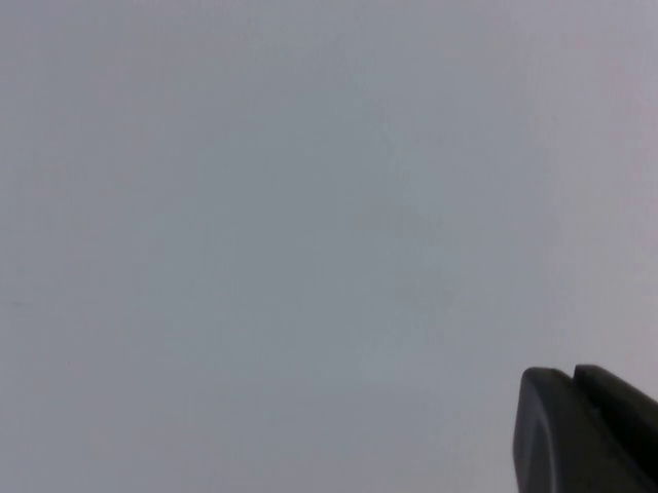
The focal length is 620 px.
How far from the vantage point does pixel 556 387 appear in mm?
100

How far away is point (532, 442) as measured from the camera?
0.342 feet

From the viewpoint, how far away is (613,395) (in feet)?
0.319

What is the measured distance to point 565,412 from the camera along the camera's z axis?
9.2cm

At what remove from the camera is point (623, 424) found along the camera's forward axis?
0.299 ft
